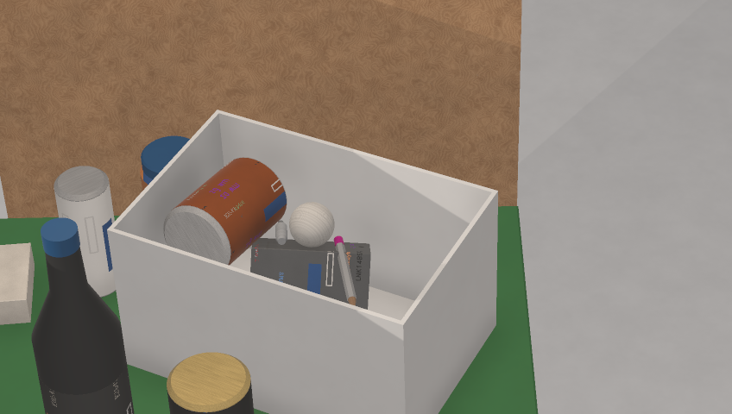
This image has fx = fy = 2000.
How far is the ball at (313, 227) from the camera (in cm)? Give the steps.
Real size ≈ 4.1 cm
Endpoints: (295, 208), (326, 240)
Apparent size = √((326 - 295)² + (240 - 208)²) = 45 px
Depth = focal length × real size / apparent size = 2000 × 4.1 / 45 = 182.2 cm
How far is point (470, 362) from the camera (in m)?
1.92
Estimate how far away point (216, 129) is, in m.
1.96
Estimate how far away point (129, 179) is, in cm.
226.7
